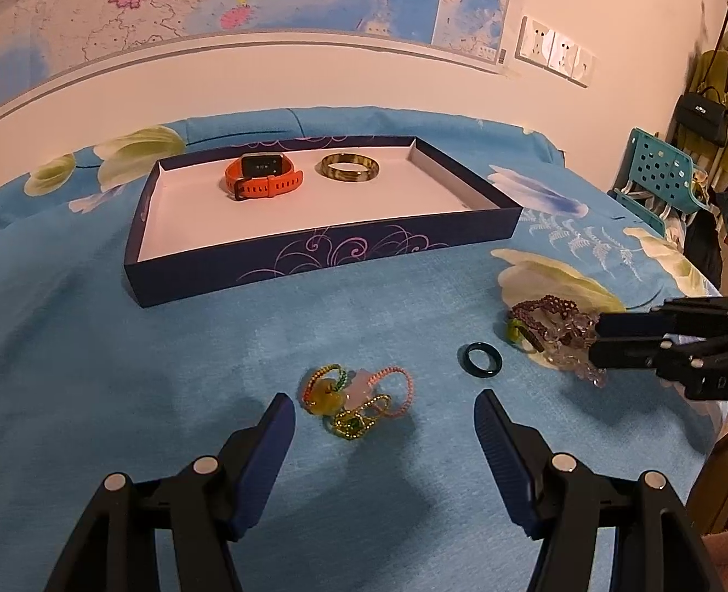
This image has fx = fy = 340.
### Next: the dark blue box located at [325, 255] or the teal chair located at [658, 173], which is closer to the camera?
the dark blue box

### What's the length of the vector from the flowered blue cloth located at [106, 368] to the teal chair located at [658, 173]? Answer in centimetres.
approximately 117.7cm

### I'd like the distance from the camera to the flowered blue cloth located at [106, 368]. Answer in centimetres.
approximately 13.8cm

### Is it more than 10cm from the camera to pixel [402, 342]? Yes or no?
yes

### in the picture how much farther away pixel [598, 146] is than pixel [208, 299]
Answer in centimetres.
approximately 48.4cm

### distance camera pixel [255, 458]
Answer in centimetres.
approximately 7.9cm

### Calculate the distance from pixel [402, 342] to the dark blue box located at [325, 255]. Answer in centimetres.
approximately 7.4cm

